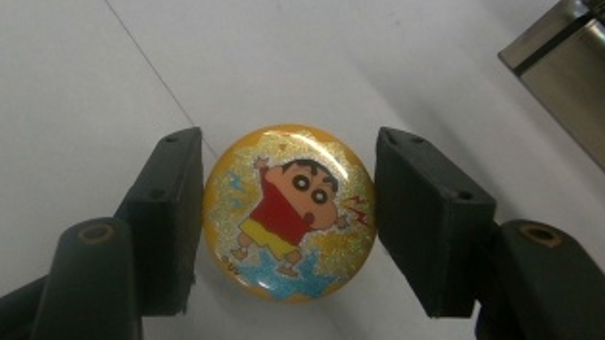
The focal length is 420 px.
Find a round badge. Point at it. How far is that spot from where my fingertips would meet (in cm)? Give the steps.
Where the fingertips would meet: pixel (285, 162), depth ≈ 11.2 cm
Round badge: pixel (289, 219), depth ≈ 8.3 cm
Ahead = object depth - fingertip depth = 8.3 - 11.2 = -2.9 cm
Right of the fingertips ≈ -0.2 cm
Down from the fingertips ≈ 1.0 cm
Straight-line distance = √(ahead² + right² + down²) = √((-2.9)² + (-0.2)² + 1.0²) = 3.1 cm
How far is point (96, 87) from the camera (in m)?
0.147
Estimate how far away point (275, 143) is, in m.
0.086
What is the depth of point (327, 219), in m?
0.083
